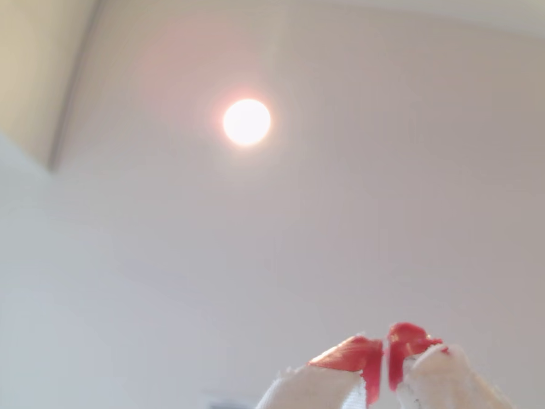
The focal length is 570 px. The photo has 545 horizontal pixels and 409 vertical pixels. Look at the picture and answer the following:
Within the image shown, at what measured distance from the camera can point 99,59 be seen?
100.6 centimetres

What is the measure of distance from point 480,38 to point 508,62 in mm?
72

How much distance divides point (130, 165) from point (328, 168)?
348mm

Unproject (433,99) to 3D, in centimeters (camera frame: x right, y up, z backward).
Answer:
(28.7, 19.3, -98.4)

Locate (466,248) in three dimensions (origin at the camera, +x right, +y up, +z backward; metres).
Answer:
(0.332, -0.076, -0.938)

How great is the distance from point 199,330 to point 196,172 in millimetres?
268

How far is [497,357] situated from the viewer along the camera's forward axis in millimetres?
902

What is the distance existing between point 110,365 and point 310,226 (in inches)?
16.81

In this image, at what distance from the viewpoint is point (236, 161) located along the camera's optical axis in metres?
0.969

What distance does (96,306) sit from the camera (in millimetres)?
933

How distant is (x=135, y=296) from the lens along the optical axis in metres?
0.935

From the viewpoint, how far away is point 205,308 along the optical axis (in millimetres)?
930

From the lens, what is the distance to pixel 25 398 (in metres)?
0.908

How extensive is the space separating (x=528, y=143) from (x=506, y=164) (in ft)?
0.216

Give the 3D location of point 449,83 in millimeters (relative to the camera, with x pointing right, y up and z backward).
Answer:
(321, 226, -988)

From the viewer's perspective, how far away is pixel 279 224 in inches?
37.38

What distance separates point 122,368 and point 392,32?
2.563 ft

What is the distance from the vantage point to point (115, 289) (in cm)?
93.7
